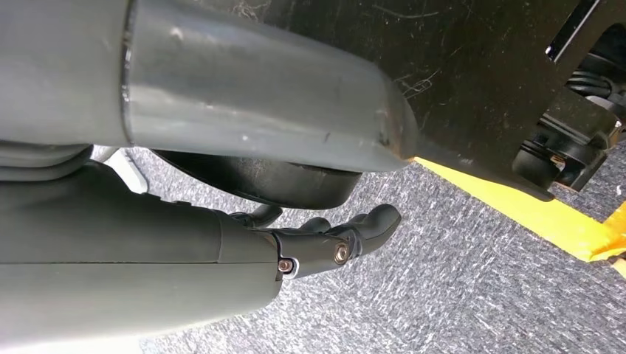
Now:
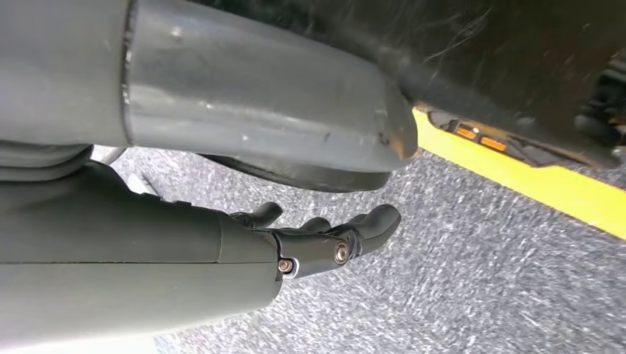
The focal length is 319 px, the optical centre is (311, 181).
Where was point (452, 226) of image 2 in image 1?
[422, 229]
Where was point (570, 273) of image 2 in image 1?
[523, 283]
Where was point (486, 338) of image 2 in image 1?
[442, 336]
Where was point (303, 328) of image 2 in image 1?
[274, 315]
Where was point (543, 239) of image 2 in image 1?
[503, 249]
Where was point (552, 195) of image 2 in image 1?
[515, 209]
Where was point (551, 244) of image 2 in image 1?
[509, 254]
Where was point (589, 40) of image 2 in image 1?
[523, 98]
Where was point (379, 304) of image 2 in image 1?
[347, 297]
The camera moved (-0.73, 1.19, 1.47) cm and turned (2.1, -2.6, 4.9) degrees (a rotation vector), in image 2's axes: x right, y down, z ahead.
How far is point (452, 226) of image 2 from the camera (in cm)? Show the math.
Match in image 1: (422, 229)
Lens distortion: small
With the camera's turn undone = (422, 229) rotated by (-2.1, 2.6, -4.9) degrees = (443, 231)
Shift in x = 443 − 452 = -9 px, too small to triangulate
Depth ≈ 51.2 cm
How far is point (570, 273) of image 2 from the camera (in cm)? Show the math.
Match in image 1: (523, 283)
Lens distortion: small
With the camera's turn undone = (523, 283) rotated by (-2.1, 2.6, -4.9) degrees = (556, 280)
Shift in x = 556 − 570 = -14 px
Pixels from centre = 556 − 311 = 245 px
Depth = (focal length × move right − pixels from centre × move ahead) ÷ shift = (319 × (-0.73) − 245 × 1.47) ÷ (-14) = (-232.87 − 360.15) ÷ (-14) = -593.02 ÷ (-14) = 42.4 cm
